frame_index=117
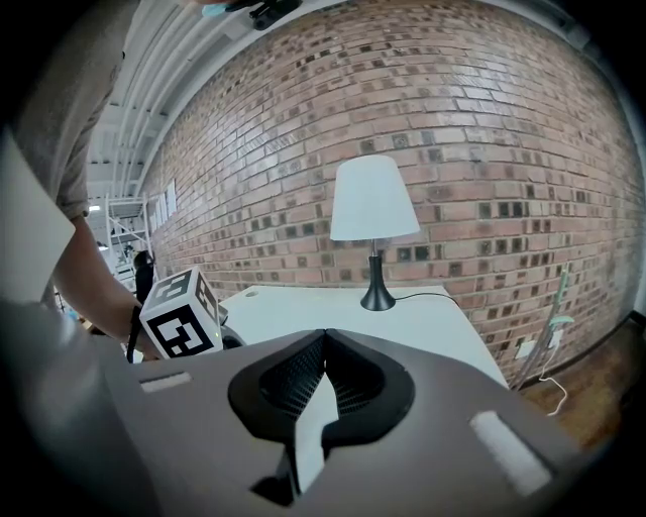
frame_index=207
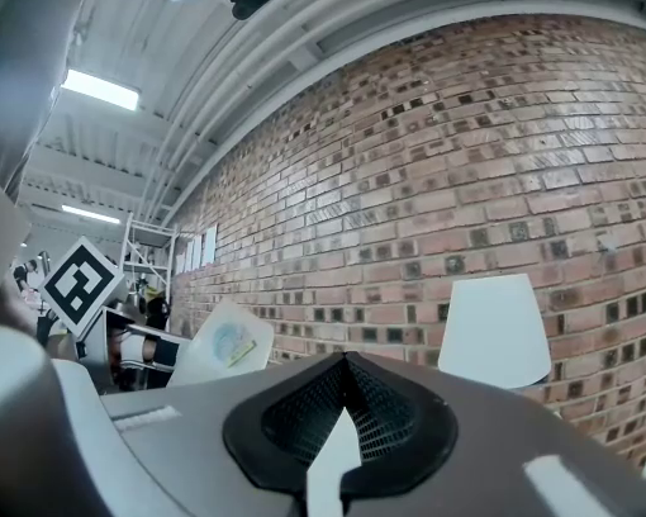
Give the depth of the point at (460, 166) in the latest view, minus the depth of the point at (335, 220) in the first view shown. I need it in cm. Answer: 9.8 centimetres
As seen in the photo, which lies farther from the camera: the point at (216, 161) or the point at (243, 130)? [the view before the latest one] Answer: the point at (216, 161)
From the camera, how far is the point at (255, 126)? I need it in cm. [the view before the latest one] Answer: about 52.8 centimetres
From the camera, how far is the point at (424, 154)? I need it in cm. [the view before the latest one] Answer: about 36.0 centimetres
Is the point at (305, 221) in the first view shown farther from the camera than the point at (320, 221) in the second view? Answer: no
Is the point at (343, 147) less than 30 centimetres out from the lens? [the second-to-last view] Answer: no
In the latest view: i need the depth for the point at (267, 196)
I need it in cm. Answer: about 96.0 centimetres
